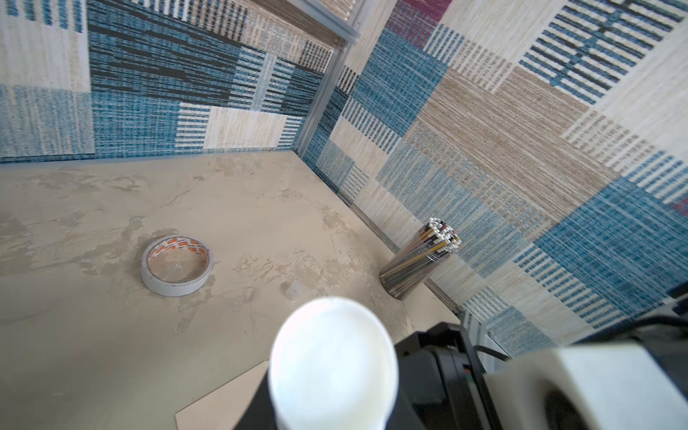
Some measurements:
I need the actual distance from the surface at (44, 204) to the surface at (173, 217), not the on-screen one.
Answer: 16 centimeters
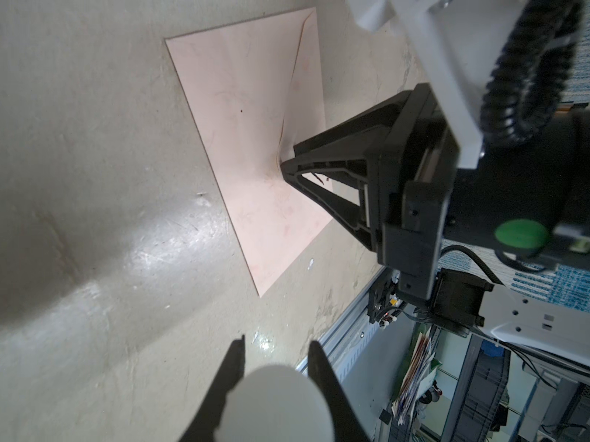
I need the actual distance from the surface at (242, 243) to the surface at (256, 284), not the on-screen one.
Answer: 4 centimeters
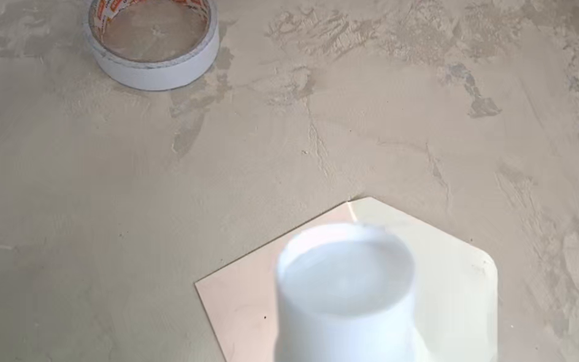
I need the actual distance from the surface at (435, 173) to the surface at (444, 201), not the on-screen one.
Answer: 2 centimeters
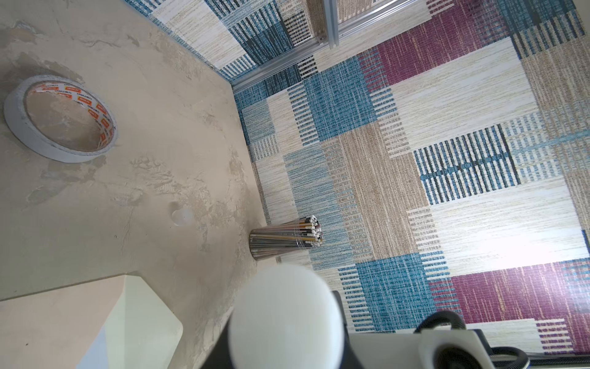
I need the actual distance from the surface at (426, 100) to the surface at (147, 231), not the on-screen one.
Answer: 76 centimeters
